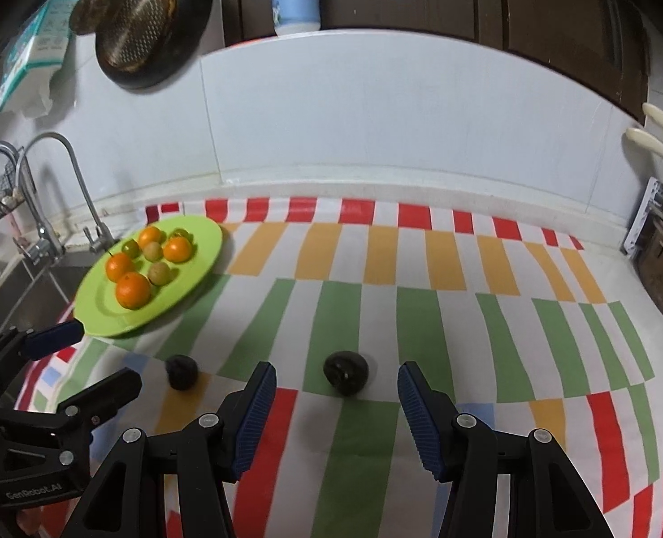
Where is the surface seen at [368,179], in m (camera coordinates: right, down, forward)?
(0.048, -0.120, 0.351)

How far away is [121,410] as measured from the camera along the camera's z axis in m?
0.154

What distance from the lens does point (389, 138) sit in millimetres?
317

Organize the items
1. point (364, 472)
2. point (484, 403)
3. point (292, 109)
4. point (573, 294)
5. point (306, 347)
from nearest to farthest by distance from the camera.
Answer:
1. point (364, 472)
2. point (484, 403)
3. point (306, 347)
4. point (573, 294)
5. point (292, 109)

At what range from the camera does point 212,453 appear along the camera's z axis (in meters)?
0.059

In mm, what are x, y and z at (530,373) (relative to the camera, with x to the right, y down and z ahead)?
(160, 80, 166)

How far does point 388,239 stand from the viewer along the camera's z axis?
31.4 cm

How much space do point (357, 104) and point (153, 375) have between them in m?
0.358

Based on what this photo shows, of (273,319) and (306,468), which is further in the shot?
(273,319)

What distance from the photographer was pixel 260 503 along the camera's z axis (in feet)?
0.372

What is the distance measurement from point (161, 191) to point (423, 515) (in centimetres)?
53.2

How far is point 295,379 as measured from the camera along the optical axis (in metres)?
0.183

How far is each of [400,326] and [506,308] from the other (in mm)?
111

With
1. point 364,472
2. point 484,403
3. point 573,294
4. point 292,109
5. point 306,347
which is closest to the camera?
point 364,472

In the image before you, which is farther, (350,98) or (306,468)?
(350,98)

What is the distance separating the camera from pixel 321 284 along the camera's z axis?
0.853ft

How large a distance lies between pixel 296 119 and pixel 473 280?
28.4 cm

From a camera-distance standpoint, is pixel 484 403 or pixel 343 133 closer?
pixel 484 403

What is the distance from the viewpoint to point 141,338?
214mm

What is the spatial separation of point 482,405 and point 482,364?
35 mm

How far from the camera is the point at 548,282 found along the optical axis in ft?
0.806

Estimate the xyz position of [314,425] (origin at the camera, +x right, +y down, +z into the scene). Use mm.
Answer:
(-12, 99, 155)

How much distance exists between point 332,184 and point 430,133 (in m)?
0.145
